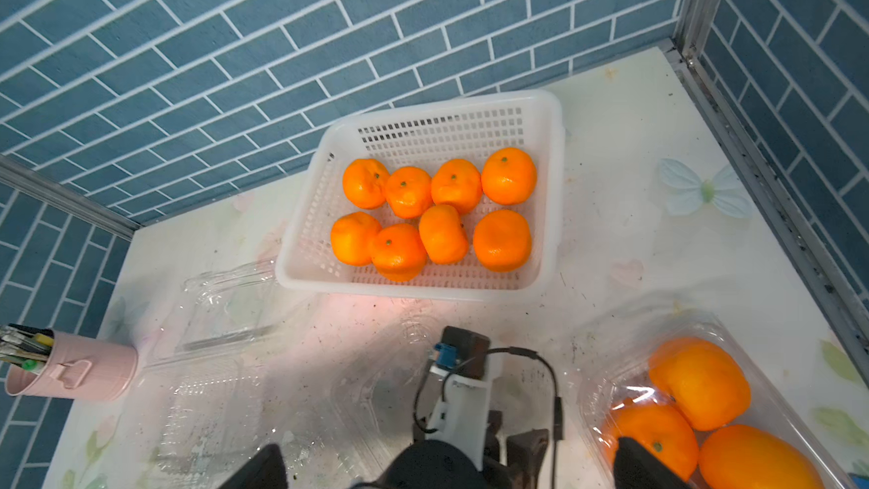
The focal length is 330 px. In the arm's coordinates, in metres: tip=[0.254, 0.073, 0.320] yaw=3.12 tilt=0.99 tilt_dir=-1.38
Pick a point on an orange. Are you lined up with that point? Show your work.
Orange: pixel (760, 474)
Going straight down, the gripper lands at: (533, 454)
Gap right in the image: about 0.170 m
Gap up in the image: about -0.011 m
Image right, in the arm's axes = (cos(yaw), sin(yaw)) = (cos(3.12), sin(3.12)) = (-1.000, 0.022)
Image up, in the arm's axes = (-sin(yaw), cos(yaw)) = (-0.022, -1.000)
Move = gap right * image right + gap up * image up = 0.170 * (-1.000, 0.022) + (-0.011) * (-0.022, -1.000) = (-0.170, 0.015) m
New position = tip + move = (0.254, 0.073) + (-0.170, 0.015) = (0.084, 0.088) m
Distance to move = sqrt((-0.170)^2 + 0.015^2) = 0.171 m
Lined up (within 0.02 m)? 0.171 >= 0.02, so no
